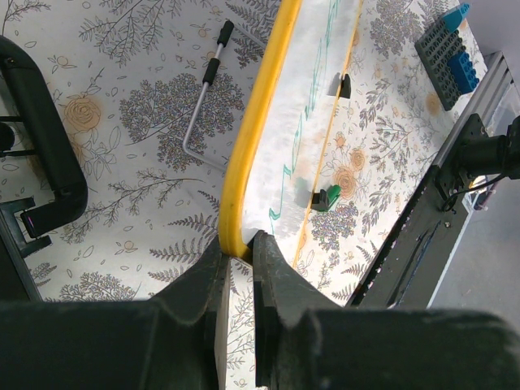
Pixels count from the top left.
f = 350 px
Determine the axial distance between the fingertips and the black grip @ (227, 28). Report lengths in millimetres.
284 millimeters.

What's the along-axis gap between the gripper tips and the yellow-rimmed whiteboard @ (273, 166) in millimetres?
29 millimeters.

Looking at this frame, should the TCP go left to align with the black grip @ (227, 28)?
Yes.

left or right of the gripper, the yellow-rimmed whiteboard?
Right.

